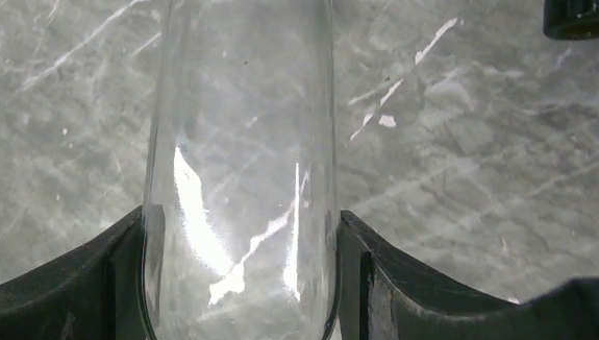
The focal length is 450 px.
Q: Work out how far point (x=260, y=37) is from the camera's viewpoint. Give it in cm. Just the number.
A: 13.2
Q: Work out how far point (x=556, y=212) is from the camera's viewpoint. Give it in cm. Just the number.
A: 23.1
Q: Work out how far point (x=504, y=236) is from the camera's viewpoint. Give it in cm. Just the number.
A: 23.5
